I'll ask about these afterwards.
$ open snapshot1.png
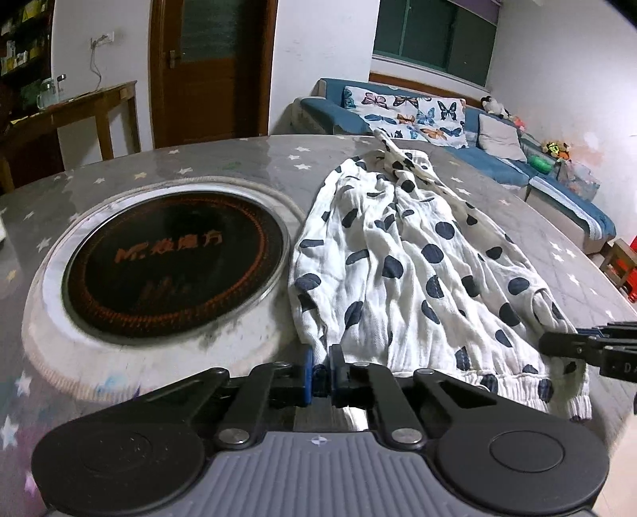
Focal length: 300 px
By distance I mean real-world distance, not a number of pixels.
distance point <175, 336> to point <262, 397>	13.7 cm.
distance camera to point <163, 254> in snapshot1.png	25.1 cm.
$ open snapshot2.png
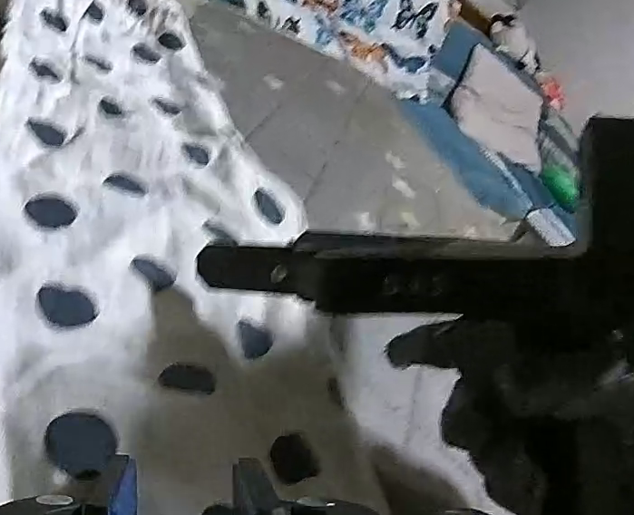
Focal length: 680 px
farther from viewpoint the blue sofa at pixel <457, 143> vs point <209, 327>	The blue sofa at pixel <457, 143>.
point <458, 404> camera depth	27.2 cm.
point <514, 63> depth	317.2 cm.
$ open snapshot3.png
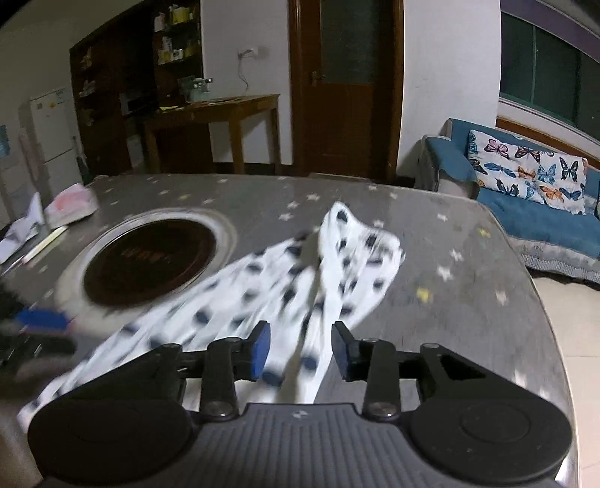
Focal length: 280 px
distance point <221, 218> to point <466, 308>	40.7 cm.
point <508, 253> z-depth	37.1 cm.
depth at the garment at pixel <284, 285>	31.2 cm.
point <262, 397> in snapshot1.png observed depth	7.8 cm.
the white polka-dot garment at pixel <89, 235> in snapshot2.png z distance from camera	25.9 cm.
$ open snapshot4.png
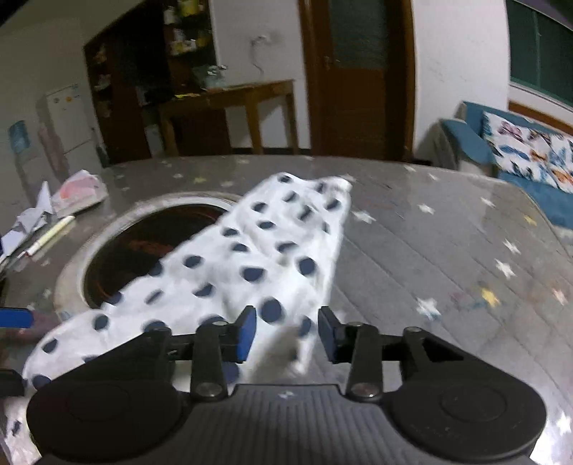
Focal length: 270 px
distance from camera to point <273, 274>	23.4 cm.
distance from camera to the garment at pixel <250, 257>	26.4 cm.
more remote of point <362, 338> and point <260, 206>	Point <260, 206>.
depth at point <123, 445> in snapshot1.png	4.7 cm.
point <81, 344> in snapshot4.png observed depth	17.4 cm.
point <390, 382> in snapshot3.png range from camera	6.8 cm.
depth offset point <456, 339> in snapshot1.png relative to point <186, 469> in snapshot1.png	14.3 cm.
